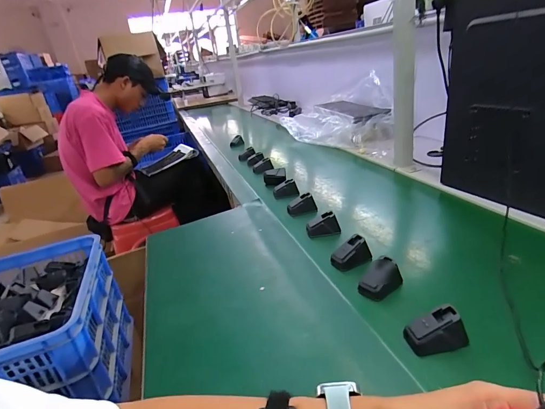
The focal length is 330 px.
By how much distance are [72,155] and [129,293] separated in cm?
66.9

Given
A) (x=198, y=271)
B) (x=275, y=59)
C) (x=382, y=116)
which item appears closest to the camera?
(x=198, y=271)

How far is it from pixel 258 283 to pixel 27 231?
239.5 cm

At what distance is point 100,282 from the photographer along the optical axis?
2.763 ft

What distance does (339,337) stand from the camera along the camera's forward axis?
0.435 metres

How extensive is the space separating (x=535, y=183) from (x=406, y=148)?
45.1 cm

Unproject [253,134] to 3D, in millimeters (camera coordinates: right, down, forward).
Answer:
(-133, -474, 2275)

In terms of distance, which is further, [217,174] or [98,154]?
[98,154]

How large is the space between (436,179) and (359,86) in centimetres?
75.3

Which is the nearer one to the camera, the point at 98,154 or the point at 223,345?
the point at 223,345

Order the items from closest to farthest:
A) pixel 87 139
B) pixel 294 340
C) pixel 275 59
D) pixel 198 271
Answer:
1. pixel 294 340
2. pixel 198 271
3. pixel 87 139
4. pixel 275 59

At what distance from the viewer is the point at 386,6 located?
4.933ft

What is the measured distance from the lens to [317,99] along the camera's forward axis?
2.112 meters

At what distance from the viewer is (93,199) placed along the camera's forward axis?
58.02 inches

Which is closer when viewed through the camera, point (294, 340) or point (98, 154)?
point (294, 340)

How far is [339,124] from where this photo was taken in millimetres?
1242

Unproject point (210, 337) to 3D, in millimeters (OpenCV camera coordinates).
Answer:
(-89, 189, 474)

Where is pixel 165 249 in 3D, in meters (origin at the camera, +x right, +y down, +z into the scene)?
(-0.234, 0.099, 0.732)

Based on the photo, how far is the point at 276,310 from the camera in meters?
0.498

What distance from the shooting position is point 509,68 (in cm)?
60.0

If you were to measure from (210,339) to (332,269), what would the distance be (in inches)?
9.33

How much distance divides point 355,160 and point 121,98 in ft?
3.544

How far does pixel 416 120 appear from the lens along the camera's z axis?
3.400 ft
